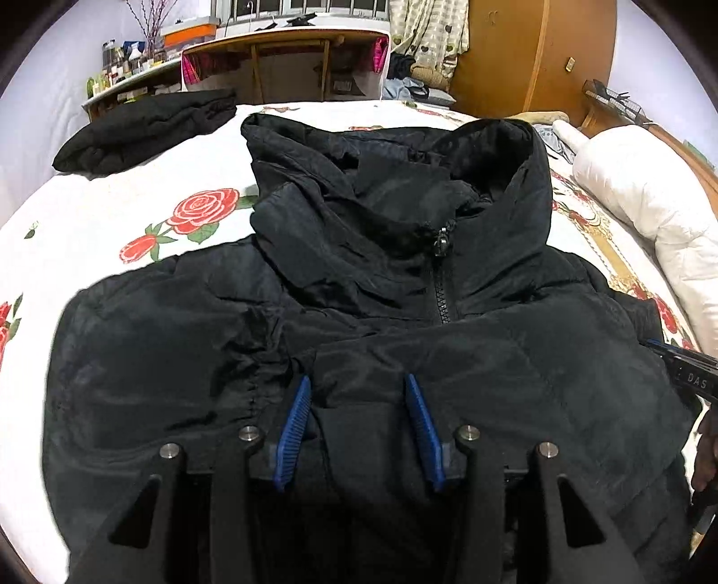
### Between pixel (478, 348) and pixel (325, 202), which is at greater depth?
pixel (325, 202)

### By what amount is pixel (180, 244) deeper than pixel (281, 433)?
14.2 cm

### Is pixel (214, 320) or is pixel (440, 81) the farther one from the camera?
pixel (440, 81)

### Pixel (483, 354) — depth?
12.4 cm

